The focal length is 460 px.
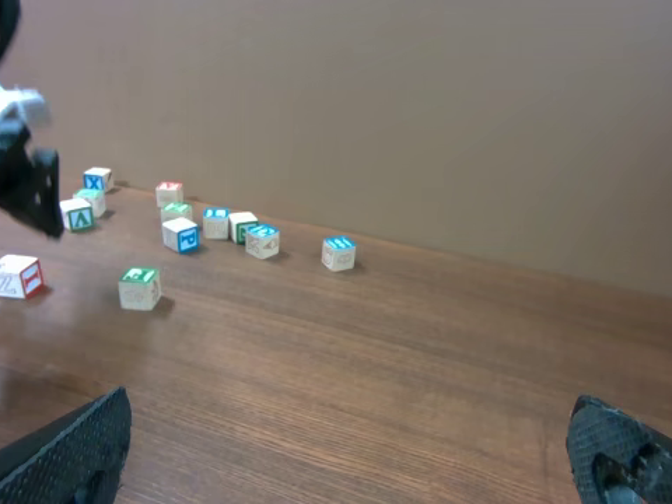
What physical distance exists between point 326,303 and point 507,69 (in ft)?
1.108

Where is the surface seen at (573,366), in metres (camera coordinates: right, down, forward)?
(0.226, 0.108, 0.423)

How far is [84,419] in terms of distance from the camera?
0.081 meters

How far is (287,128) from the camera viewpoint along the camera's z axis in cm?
62.3

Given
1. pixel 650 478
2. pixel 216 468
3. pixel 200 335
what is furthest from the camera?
pixel 200 335

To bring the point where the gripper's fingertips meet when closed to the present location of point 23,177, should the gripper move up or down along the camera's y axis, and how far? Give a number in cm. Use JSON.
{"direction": "up", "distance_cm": 9.1}

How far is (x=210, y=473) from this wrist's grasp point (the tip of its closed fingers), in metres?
0.236

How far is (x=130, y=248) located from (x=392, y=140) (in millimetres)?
352

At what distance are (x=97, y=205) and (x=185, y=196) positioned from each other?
0.444ft

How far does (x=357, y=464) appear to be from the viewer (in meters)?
0.306

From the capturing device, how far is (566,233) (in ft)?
1.885

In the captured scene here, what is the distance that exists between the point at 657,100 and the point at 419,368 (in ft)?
1.307

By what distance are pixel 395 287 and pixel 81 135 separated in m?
0.560

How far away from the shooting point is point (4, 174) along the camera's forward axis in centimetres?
33.7

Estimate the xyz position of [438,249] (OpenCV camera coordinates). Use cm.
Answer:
(14.5, -0.3, 63.3)

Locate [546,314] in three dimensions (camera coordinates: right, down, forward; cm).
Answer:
(23.8, 7.0, 50.3)

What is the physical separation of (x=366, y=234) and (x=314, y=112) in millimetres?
182

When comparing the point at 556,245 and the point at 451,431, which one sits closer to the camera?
the point at 451,431

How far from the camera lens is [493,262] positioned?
24.06 inches

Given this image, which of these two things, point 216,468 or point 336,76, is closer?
point 216,468

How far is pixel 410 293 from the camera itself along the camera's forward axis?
517 mm

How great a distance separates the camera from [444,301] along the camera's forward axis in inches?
20.00

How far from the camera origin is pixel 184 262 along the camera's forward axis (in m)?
0.532

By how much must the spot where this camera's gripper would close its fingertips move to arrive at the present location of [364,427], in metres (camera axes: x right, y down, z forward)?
(0.019, 0.095, 0.239)

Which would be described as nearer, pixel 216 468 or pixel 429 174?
pixel 216 468

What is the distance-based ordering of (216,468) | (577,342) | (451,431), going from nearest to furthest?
1. (216,468)
2. (451,431)
3. (577,342)

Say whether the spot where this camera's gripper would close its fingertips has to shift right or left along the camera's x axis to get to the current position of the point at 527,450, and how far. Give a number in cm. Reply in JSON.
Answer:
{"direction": "right", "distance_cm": 13.8}
